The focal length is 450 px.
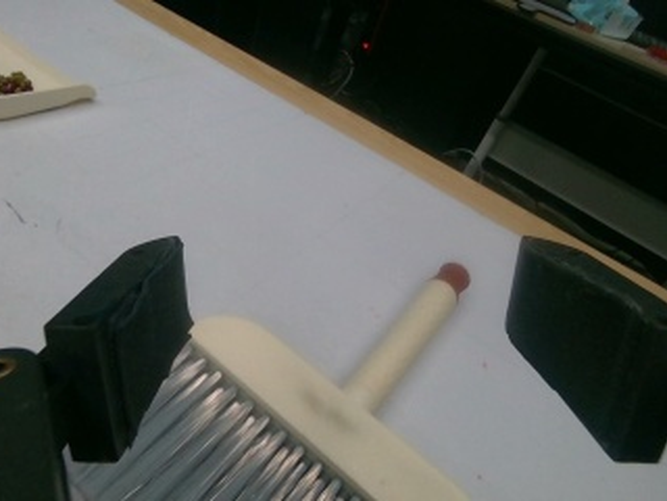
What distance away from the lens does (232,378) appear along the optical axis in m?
0.198

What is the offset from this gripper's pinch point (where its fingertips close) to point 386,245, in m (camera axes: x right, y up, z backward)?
(0.036, 0.010, -0.228)

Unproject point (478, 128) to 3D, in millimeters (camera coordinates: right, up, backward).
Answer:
(527, 446, -1680)

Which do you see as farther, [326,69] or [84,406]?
[326,69]

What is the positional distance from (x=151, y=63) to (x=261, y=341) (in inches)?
14.08

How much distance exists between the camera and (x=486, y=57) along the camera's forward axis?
1.585m

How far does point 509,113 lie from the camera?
5.086 feet

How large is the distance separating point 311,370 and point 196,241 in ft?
0.401

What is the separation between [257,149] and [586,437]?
1.015ft

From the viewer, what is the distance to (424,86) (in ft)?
5.947

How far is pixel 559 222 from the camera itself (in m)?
1.897

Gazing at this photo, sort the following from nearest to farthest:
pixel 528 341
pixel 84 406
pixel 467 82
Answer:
pixel 84 406
pixel 528 341
pixel 467 82

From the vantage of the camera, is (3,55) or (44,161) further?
(3,55)

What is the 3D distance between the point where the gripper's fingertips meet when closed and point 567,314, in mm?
49

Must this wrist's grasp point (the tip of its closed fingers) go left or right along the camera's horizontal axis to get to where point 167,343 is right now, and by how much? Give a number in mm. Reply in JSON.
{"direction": "left", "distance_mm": 35}

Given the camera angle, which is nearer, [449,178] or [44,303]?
[44,303]

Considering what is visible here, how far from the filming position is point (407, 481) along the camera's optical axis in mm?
184

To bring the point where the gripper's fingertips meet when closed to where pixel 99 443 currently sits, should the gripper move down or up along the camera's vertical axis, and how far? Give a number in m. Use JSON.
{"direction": "down", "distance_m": 0.022}

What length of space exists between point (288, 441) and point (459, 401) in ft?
0.363

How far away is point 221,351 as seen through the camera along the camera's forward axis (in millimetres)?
203

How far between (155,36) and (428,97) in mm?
1480

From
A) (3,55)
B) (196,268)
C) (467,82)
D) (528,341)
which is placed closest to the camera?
(528,341)

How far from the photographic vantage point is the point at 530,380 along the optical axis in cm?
28.3

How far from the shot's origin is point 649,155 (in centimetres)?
145.1

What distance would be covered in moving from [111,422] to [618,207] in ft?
5.919

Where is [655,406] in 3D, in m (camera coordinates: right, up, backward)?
(0.048, -0.023, -0.069)

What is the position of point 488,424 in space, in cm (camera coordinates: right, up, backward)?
(8.4, -9.4, -24.9)
